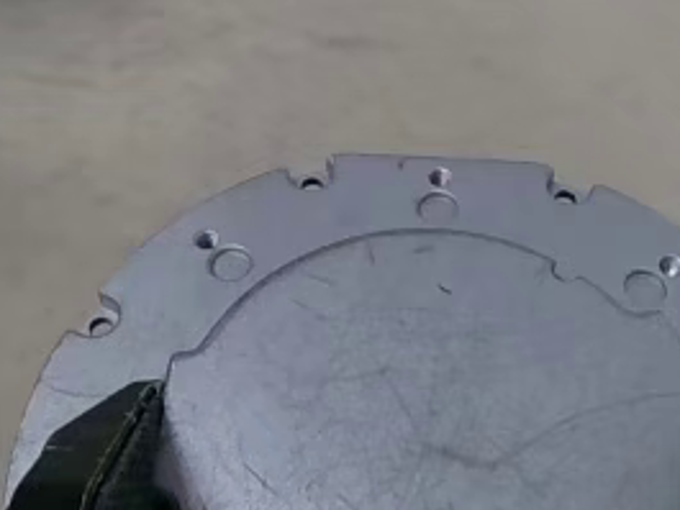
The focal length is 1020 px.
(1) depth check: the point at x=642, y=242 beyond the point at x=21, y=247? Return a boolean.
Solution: False
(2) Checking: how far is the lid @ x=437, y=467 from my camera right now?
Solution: 9.6 cm
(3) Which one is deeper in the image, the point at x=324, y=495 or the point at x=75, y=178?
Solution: The point at x=75, y=178
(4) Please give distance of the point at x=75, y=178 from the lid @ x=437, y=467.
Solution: 10.8 cm
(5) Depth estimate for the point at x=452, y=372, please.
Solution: 10.1 cm
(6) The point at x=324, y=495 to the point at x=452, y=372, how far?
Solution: 1.8 cm
